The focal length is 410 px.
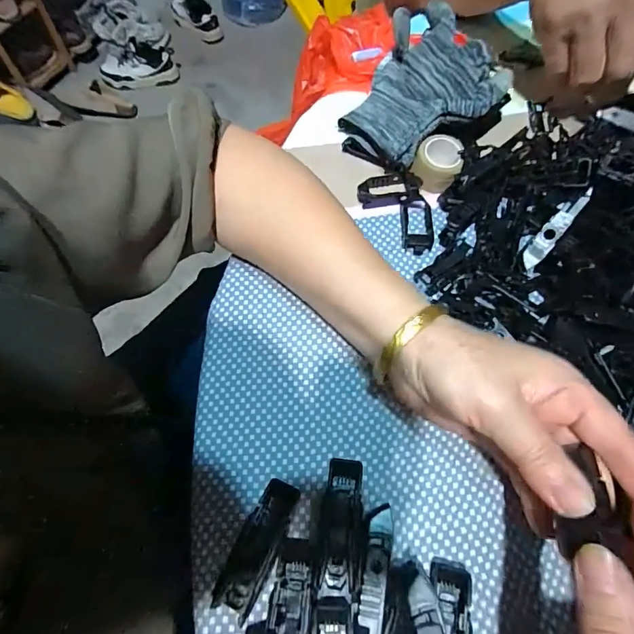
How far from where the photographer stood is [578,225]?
27.9 cm

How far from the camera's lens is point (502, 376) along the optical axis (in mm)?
183

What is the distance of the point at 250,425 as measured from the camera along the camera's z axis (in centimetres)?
25.5

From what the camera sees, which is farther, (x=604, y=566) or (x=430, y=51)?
(x=430, y=51)

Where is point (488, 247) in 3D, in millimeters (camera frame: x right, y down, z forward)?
(130, -53, 311)

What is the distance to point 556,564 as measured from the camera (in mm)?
222

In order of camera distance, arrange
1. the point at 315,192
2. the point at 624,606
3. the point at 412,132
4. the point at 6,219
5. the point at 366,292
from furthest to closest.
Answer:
the point at 412,132
the point at 315,192
the point at 366,292
the point at 6,219
the point at 624,606

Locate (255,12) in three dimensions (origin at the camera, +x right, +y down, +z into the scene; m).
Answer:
(-0.289, -1.430, 1.930)

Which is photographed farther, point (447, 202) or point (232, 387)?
point (447, 202)

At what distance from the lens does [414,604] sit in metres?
0.188

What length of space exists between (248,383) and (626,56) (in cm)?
34.3

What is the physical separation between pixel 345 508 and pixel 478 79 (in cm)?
33.9

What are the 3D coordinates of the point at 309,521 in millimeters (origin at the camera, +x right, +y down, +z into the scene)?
(-4, 115, 230)

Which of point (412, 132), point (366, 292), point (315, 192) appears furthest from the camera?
point (412, 132)

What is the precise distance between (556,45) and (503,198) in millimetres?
135

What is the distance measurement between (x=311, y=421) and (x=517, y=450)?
0.119 m

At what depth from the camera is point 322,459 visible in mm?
245

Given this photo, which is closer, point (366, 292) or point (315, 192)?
point (366, 292)

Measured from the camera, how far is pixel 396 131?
33.2cm

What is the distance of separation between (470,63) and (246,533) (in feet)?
1.253

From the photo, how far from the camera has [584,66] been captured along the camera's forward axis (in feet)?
1.059

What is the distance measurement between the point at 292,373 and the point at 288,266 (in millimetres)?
70

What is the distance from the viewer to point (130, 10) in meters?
1.774
